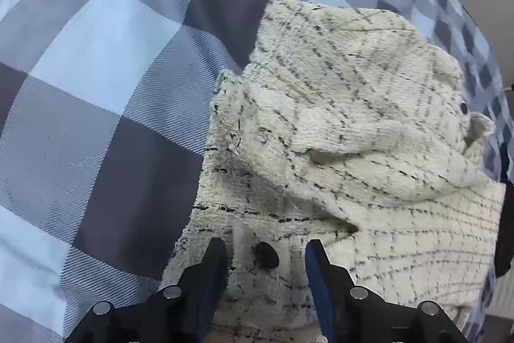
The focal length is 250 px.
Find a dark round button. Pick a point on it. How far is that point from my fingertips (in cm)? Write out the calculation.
Where the fingertips would meet: at (266, 244), depth ~ 13.1 cm
Dark round button: at (265, 254), depth ~ 12.3 cm
Forward = object depth - fingertip depth = 12.3 - 13.1 = -0.8 cm
Right of the fingertips ~ 0.0 cm
Down from the fingertips ~ 0.3 cm
Distance = sqrt(forward**2 + right**2 + down**2) = sqrt((-0.8)**2 + 0.0**2 + 0.3**2) = 0.9 cm
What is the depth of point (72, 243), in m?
0.10
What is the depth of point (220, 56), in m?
0.14
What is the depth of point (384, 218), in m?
0.16
